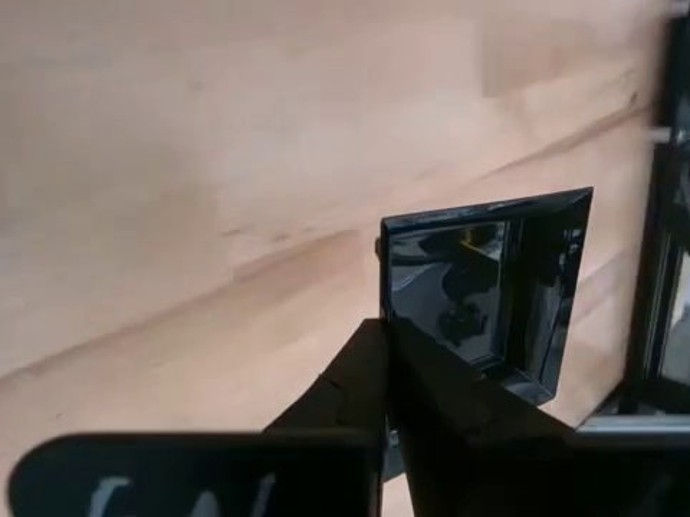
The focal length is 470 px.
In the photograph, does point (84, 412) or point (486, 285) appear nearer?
point (486, 285)

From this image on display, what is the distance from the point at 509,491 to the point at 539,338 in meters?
0.076

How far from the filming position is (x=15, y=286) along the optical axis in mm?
150

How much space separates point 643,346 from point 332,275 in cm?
47.9

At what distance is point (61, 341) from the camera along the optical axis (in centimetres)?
16.2

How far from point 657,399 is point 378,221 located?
494mm

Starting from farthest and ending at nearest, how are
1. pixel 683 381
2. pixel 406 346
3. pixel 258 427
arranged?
pixel 683 381 → pixel 258 427 → pixel 406 346

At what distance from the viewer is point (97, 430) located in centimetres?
17.8

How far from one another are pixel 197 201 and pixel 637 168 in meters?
0.427

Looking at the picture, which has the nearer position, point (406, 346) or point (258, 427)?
point (406, 346)

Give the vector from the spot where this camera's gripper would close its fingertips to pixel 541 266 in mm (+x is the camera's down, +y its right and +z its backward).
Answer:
(-18, 36, -1)

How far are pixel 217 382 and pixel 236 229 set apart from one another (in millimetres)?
70

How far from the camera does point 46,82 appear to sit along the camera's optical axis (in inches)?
5.59

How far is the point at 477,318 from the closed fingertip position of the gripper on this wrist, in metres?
0.022

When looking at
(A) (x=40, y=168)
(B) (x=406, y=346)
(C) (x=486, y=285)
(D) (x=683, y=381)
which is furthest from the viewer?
(D) (x=683, y=381)

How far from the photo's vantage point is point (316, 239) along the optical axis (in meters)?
0.220

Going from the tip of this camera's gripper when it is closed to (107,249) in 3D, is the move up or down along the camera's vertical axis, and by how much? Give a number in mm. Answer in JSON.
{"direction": "up", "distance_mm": 23}

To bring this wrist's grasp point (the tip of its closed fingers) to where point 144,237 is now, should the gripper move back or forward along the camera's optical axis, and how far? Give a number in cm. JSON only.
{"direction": "forward", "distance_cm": 6.2}

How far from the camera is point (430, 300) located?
10.3 centimetres

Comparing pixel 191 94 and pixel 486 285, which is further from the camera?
pixel 191 94

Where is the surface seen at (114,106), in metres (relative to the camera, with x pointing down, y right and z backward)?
(-0.050, -0.077, -0.155)

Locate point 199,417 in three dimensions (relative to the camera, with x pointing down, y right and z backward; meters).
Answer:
(0.070, -0.064, -0.205)

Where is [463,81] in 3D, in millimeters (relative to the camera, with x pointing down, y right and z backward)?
(-100, 67, -262)

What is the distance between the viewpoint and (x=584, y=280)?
42.6 centimetres

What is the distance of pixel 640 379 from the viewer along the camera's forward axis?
1.823 ft

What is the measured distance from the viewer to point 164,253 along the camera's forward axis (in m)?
0.177

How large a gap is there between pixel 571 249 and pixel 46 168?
15.5 centimetres
